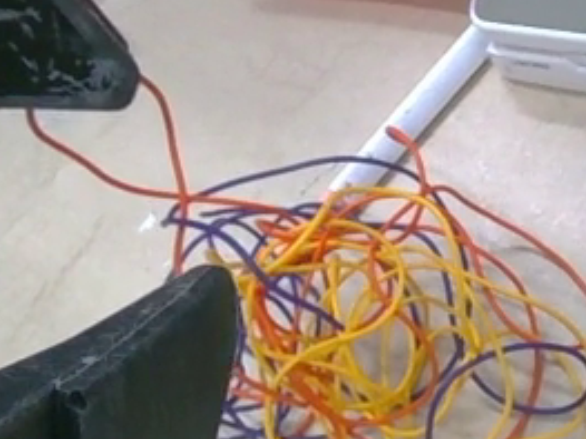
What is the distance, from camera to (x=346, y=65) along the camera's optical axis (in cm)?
39.9

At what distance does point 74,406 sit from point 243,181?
293 mm

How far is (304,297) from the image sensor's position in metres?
0.341

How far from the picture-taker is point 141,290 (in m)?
0.392

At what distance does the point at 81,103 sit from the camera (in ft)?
0.787

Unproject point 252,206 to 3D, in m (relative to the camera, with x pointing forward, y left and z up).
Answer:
(0.380, 0.014, 0.005)

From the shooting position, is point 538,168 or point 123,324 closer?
point 123,324

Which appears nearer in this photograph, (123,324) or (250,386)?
(123,324)

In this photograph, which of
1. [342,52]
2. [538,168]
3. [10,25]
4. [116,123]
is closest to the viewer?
[10,25]

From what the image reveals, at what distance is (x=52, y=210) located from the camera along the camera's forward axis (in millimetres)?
433

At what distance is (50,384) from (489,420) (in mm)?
222

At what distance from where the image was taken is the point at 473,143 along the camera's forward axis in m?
0.354

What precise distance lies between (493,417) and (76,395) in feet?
0.728

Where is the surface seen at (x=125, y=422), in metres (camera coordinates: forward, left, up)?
(0.114, 0.018, -0.022)

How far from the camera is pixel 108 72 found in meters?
0.236

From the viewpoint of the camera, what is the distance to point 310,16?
0.421 m

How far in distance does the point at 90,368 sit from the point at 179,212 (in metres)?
0.290

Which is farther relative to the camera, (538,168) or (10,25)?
(538,168)

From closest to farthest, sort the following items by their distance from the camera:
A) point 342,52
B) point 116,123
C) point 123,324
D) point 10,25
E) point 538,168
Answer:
1. point 123,324
2. point 10,25
3. point 538,168
4. point 342,52
5. point 116,123

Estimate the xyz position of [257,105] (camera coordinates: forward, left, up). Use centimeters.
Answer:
(41.0, 1.3, 4.7)

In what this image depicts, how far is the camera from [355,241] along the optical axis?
34.7 centimetres

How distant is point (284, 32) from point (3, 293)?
6.10 inches

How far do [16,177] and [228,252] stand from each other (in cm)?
12.2
